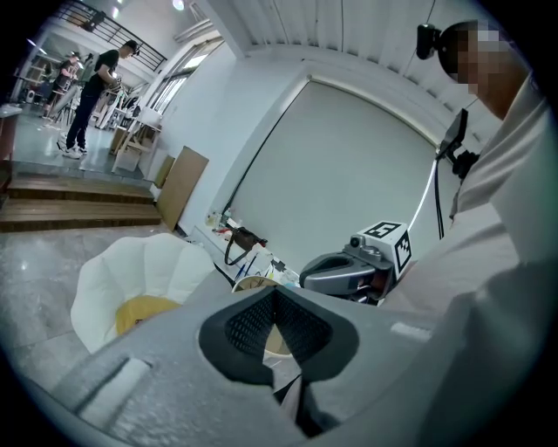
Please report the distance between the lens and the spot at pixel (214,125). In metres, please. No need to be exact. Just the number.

1.36

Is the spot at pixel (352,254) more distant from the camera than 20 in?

no

